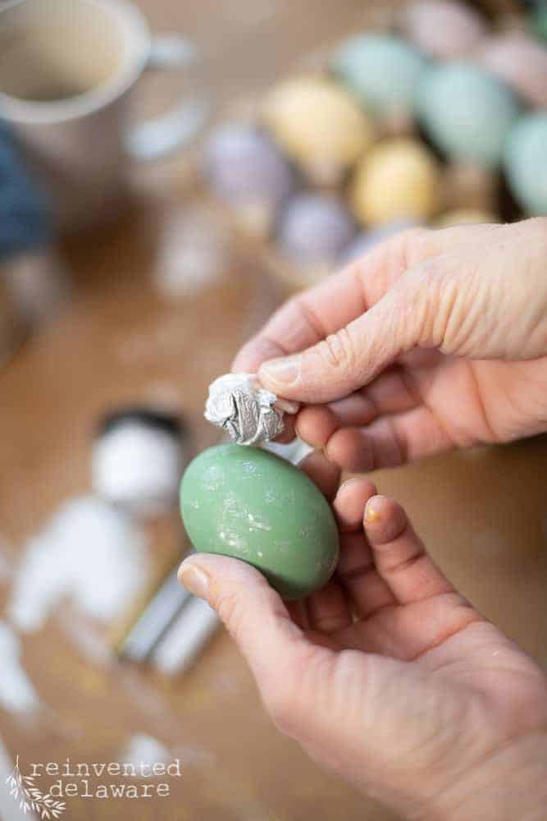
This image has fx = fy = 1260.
The straight-line distance between the crumpled paper towel at pixel (246, 409) and the blurred pastel egg at pixel (317, 126) is 0.218 metres.
Point (174, 437) lies at roughly 0.566 metres from the camera.
Measured point to point, the lavender egg at pixel (246, 167) and the mint green egg at pixel (261, 516) are 0.226 metres apart.
The range offset of point (533, 625) beyond the crumpled paper towel at pixel (246, 409) is 0.068 metres.
